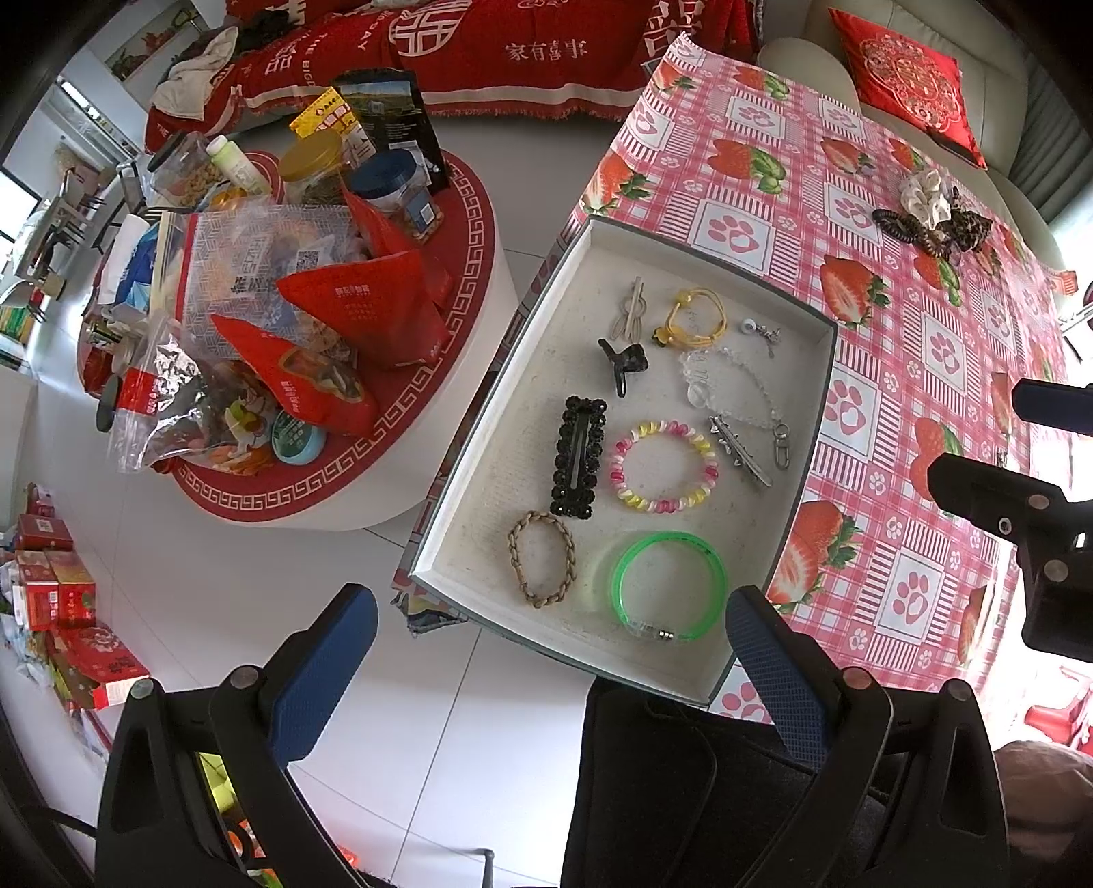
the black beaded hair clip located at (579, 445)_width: 28 mm
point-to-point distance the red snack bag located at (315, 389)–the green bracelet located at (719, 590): 421 mm
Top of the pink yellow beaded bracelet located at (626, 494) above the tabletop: 16 mm
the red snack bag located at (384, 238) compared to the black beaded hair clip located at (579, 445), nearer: The black beaded hair clip
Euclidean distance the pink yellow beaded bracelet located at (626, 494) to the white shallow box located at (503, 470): 82 mm
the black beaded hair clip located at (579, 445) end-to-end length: 77 mm
